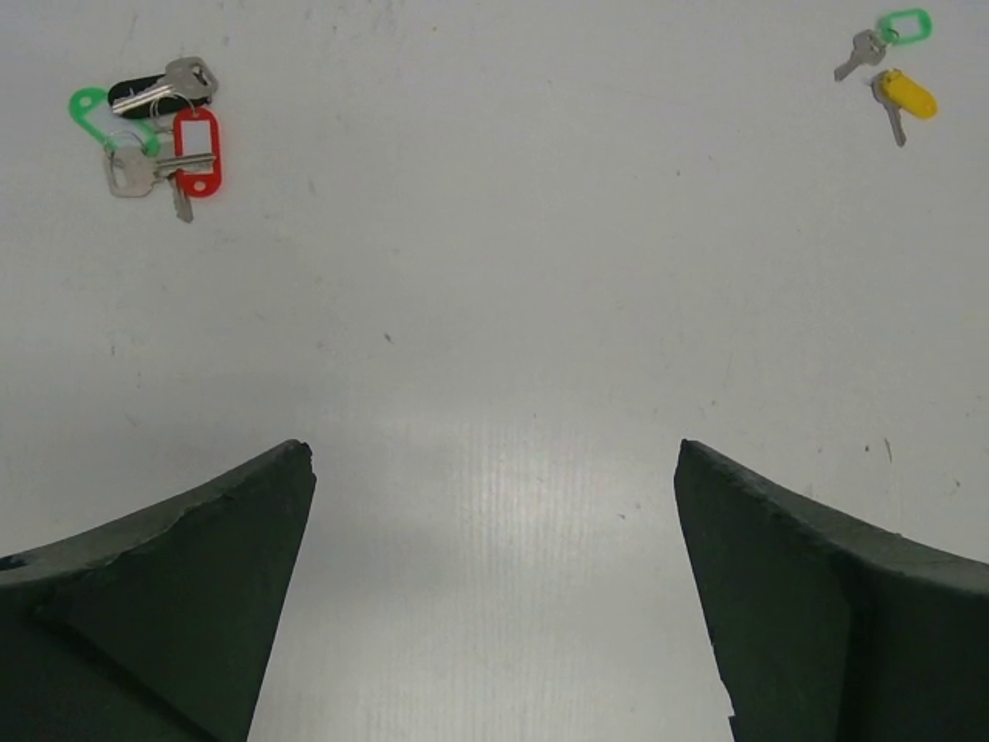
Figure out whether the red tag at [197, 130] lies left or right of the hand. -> Left
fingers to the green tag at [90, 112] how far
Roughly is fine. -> Roughly 30 centimeters
